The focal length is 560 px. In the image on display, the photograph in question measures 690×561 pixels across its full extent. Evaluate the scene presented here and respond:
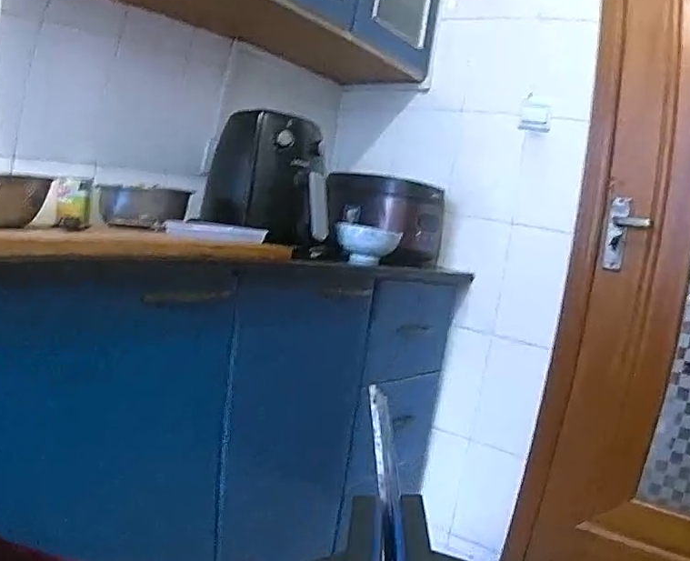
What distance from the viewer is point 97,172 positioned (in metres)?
1.155

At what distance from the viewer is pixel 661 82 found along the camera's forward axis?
1.185 metres

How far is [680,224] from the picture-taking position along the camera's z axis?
1.162 metres

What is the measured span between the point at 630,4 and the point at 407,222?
86.6 cm

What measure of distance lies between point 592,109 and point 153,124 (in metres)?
1.079

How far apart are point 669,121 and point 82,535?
4.889 feet

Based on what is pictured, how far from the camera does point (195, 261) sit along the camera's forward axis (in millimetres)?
790

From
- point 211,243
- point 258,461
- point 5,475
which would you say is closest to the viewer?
point 5,475

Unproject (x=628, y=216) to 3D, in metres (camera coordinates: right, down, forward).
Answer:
(0.683, -0.176, 1.235)

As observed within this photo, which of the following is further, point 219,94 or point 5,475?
point 219,94

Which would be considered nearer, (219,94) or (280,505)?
(280,505)

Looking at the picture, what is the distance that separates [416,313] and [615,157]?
642 millimetres

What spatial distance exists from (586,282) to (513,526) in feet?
2.286

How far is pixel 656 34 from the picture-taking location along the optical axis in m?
1.185

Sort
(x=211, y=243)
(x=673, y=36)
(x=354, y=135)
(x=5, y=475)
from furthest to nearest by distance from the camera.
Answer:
(x=354, y=135)
(x=673, y=36)
(x=211, y=243)
(x=5, y=475)

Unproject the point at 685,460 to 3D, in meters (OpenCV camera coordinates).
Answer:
(0.832, 0.414, 1.129)

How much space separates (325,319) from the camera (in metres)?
1.067

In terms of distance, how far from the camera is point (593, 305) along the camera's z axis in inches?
50.60

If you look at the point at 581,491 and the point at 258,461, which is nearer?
the point at 258,461

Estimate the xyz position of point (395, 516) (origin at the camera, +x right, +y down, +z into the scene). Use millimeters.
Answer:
(10, 49, 108)

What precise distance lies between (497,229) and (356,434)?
25.88 inches

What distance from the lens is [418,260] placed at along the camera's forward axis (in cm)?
139.2

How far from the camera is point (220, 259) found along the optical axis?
806 millimetres
